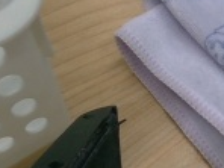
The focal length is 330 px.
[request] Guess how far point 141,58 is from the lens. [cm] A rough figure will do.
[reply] Approx. 17 cm
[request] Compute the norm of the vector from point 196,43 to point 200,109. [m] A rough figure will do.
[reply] Approx. 0.04 m
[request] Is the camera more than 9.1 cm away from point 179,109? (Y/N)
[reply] Y
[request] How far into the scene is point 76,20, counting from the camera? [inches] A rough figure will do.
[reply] Approx. 9 in
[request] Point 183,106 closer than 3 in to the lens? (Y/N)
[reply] N
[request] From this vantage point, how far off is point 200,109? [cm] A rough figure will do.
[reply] Approx. 15 cm
